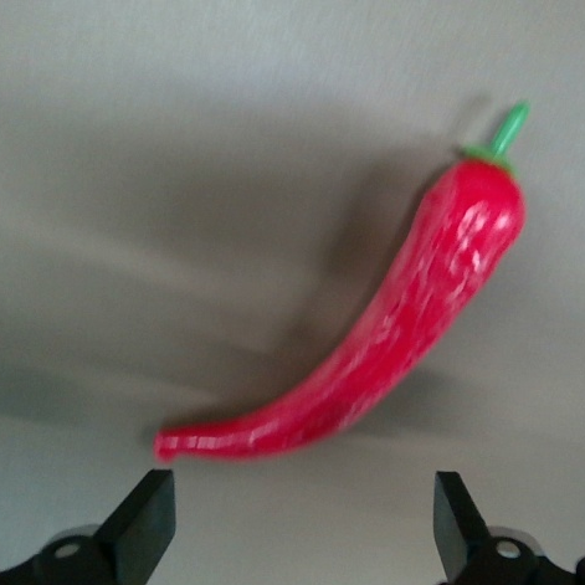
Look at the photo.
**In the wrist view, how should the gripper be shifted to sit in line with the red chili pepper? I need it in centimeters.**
right: 4.9 / up: 8.7

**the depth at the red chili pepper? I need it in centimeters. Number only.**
13.9

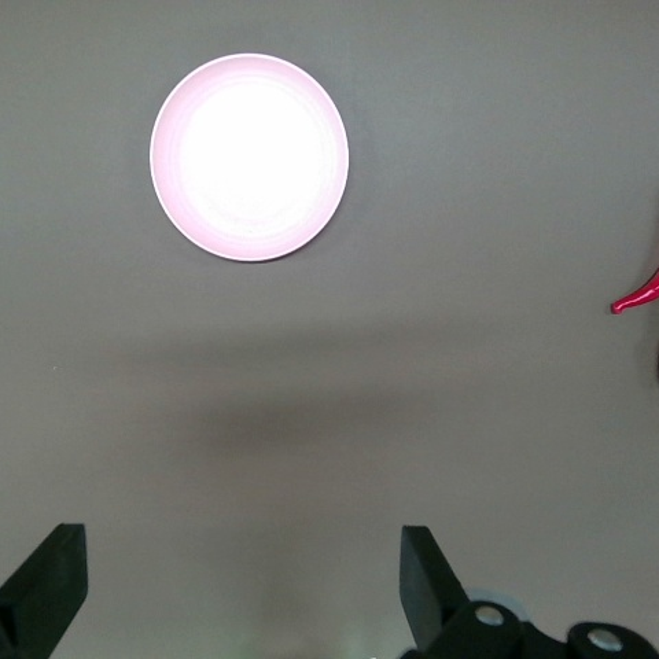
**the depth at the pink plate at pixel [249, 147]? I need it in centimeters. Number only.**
53.5

